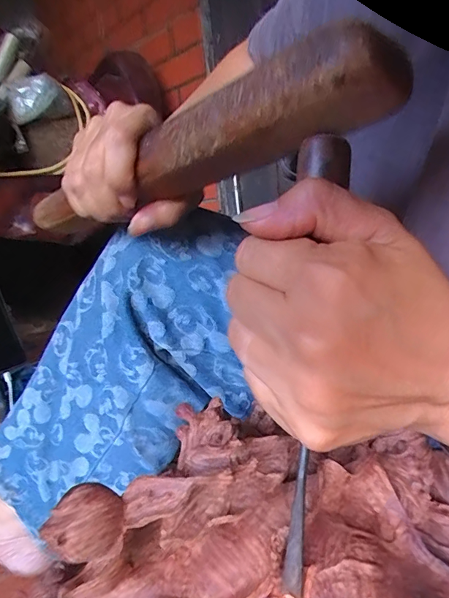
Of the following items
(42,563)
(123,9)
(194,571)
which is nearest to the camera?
(194,571)

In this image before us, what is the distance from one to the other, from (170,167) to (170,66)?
87.2cm

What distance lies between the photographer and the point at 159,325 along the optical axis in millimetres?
329

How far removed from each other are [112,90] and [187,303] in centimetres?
78.2

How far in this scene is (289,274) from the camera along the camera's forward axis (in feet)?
0.47

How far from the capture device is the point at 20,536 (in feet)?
1.52

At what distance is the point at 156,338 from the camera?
1.099ft

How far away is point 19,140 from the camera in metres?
0.79

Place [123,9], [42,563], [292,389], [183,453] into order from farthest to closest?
[123,9] → [42,563] → [183,453] → [292,389]

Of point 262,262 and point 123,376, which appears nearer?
point 262,262

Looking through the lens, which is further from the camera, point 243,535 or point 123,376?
point 123,376

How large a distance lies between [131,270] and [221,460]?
0.17 meters

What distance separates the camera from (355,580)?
17.0 cm

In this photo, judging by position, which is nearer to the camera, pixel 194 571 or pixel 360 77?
pixel 360 77

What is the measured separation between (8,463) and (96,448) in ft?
0.37

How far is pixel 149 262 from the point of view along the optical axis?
328mm

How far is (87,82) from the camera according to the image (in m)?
1.00

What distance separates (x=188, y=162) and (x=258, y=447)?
0.491ft

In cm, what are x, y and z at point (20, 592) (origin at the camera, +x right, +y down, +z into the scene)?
(-22.3, 32.0, 45.6)

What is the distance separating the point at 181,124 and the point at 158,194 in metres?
0.06

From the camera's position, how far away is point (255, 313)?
15.2 cm

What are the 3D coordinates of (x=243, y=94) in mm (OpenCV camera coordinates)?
(8, -85, 174)

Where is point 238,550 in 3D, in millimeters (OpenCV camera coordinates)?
(6, 108, 179)
